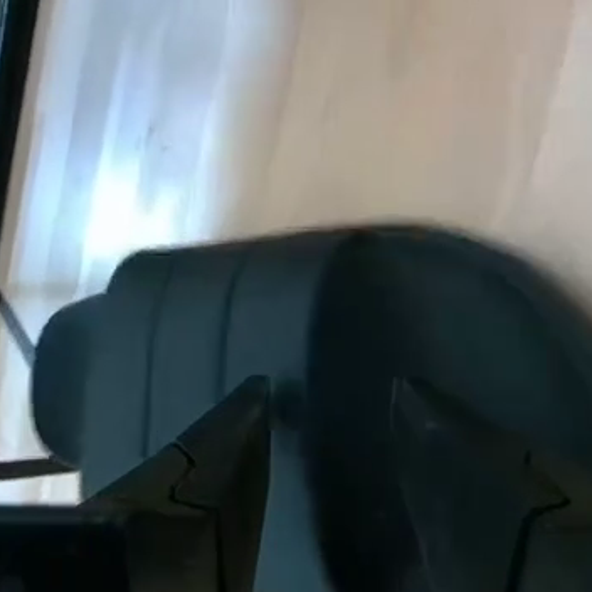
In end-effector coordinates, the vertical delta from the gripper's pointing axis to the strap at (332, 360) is 8 mm up.
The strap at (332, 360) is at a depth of 111 mm.
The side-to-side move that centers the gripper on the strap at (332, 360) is 3 mm right.
